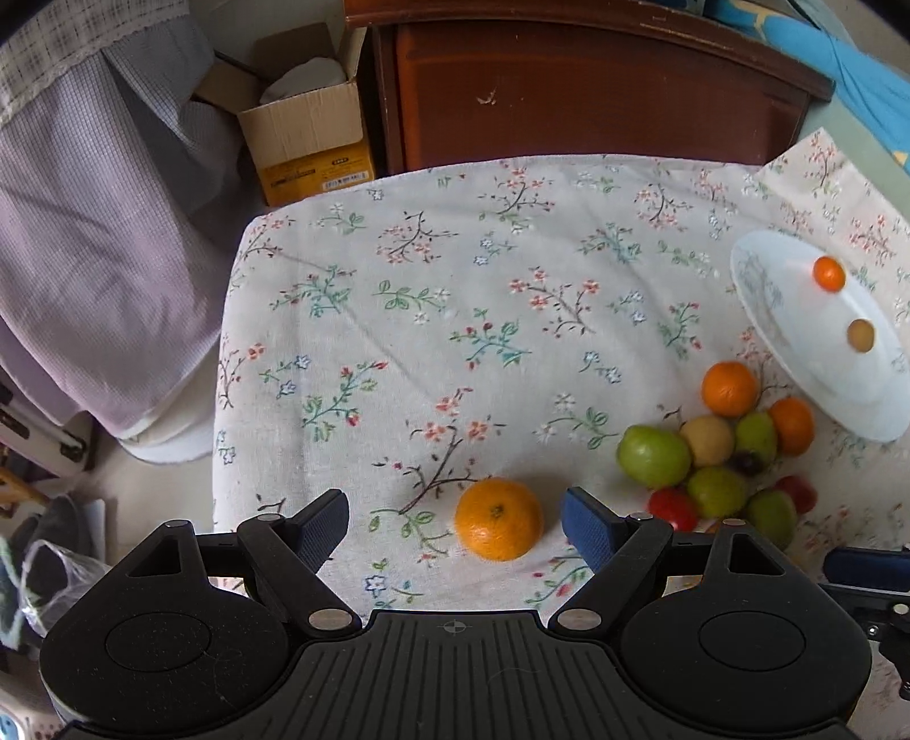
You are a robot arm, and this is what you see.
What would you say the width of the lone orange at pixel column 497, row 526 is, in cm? 3.5 cm.
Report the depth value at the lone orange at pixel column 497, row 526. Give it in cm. 15.2 cm.
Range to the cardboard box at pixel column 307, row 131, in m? 0.352 m.
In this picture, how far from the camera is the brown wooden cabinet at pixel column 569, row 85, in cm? 25.8 cm.
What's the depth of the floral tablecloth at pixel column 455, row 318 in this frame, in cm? 23.8 cm.
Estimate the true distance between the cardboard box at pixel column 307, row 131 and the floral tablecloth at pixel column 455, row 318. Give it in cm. 29.2 cm.
